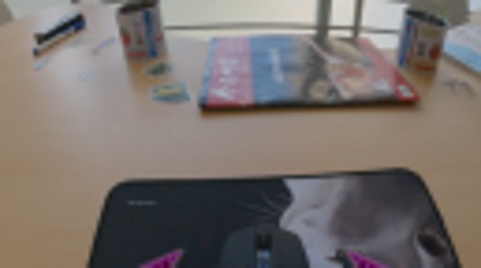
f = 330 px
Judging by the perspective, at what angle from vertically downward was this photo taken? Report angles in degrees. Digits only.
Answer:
50
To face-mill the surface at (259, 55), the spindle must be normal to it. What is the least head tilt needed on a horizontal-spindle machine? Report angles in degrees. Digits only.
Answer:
90
